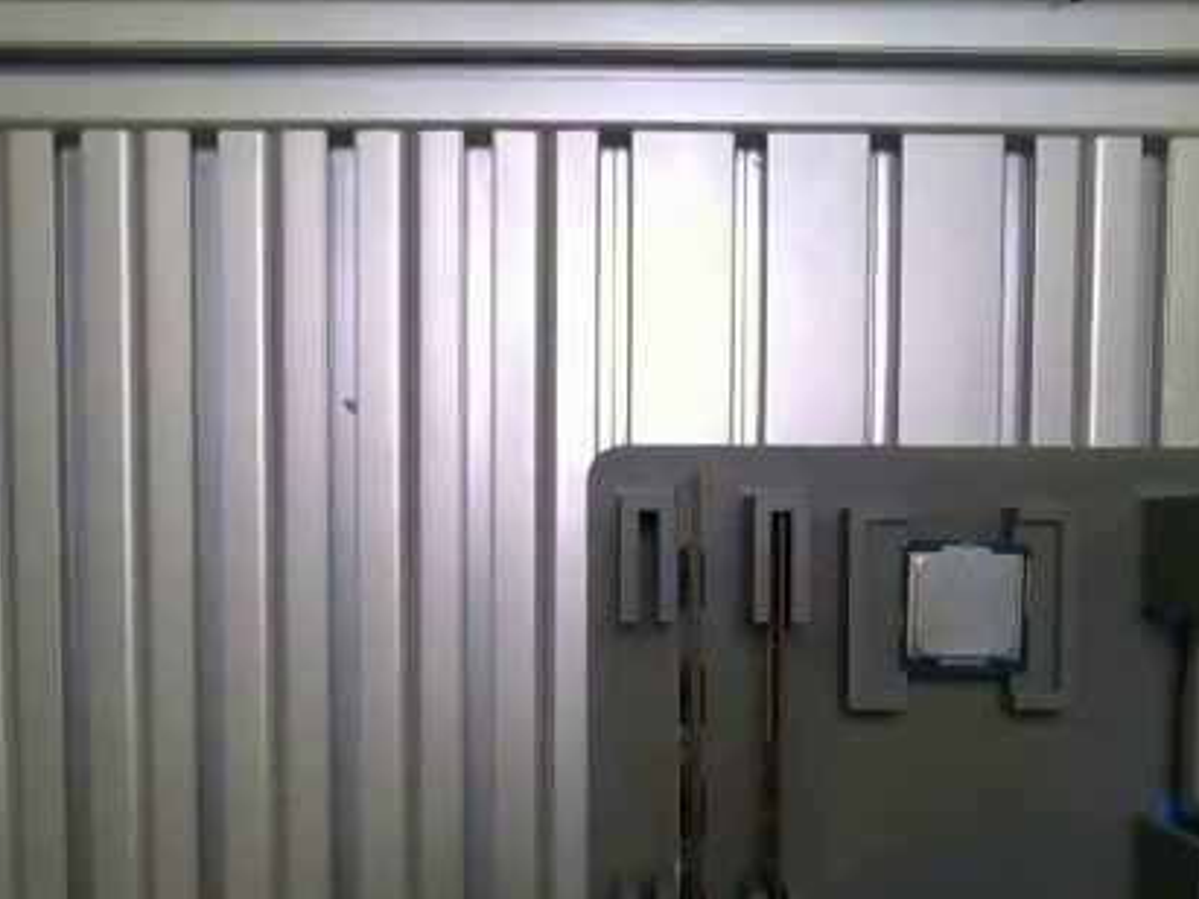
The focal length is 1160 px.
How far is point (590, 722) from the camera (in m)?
0.335
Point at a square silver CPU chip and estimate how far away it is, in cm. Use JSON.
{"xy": [964, 588], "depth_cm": 31.9}
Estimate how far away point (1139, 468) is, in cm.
32.9
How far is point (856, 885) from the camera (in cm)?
33.5
